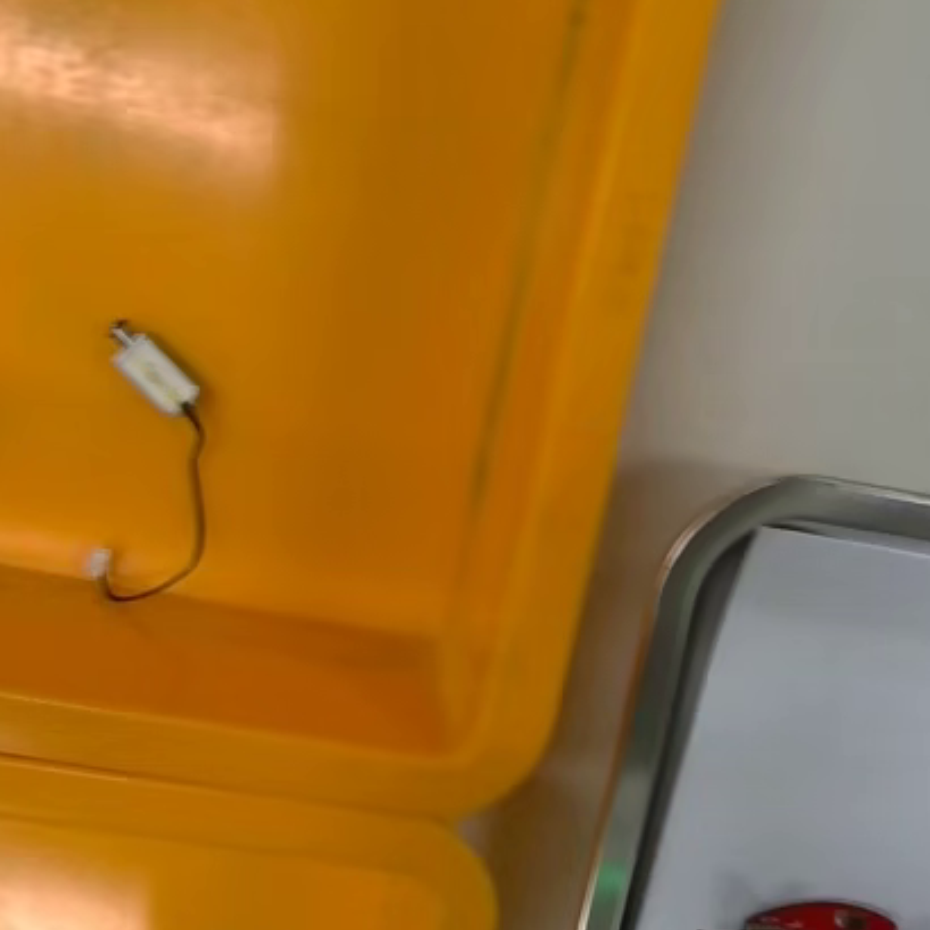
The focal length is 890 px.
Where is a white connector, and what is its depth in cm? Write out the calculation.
Position in the image: (153, 373)
Endpoints: (112, 331), (189, 408)
Span in the image = sqrt((189 - 112)^2 + (408 - 331)^2) = 109 px
True span ≈ 2.9 cm
Distance from the camera = focal length * true span / span in the image = 890 * 2.9 / 109 = 23.7 cm
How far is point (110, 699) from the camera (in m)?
0.196
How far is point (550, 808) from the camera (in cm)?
28.2
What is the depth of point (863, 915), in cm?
29.8
